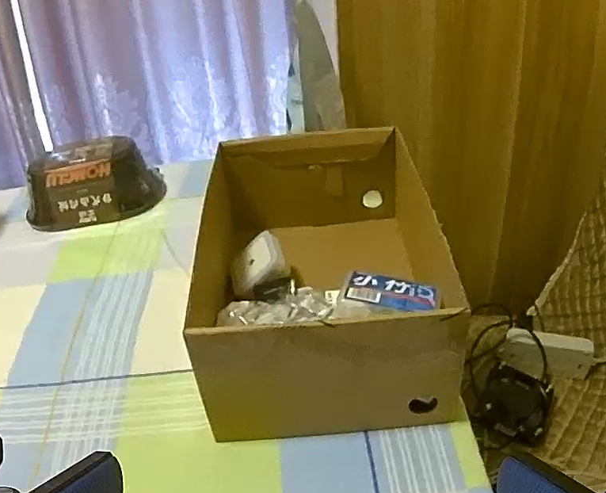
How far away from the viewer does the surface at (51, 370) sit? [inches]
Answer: about 22.4 inches
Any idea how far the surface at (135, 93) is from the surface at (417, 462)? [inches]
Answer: about 59.8 inches
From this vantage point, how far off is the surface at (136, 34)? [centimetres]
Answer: about 160.3 centimetres
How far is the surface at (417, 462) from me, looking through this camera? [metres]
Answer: about 0.449 metres
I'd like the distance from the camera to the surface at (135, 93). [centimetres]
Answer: about 169.7 centimetres
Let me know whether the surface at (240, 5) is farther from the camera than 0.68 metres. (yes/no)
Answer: yes
